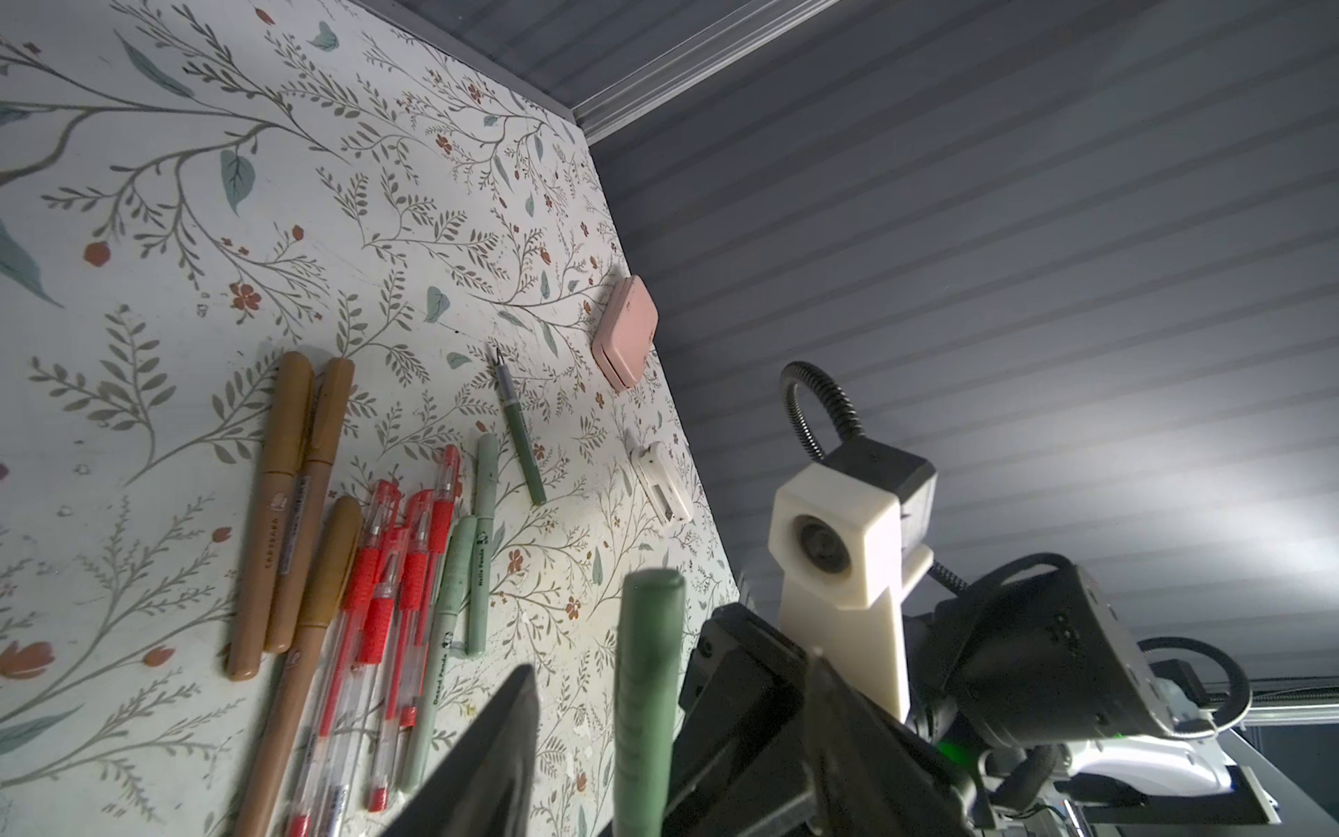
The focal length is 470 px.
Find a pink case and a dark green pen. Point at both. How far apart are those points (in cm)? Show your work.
Pink case: at (621, 347), depth ~ 51.9 cm
Dark green pen: at (495, 353), depth ~ 37.9 cm
Offset in the image plane ~ 9.1 cm
Depth offset = 51.9 - 37.9 = 14.0 cm
Distance = sqrt(offset in the image plane**2 + depth offset**2) = sqrt(9.1**2 + 14.0**2) = 16.7 cm
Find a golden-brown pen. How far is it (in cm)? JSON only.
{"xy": [281, 451], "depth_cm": 21.5}
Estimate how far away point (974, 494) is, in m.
0.680
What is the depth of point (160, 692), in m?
0.170
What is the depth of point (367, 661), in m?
0.230
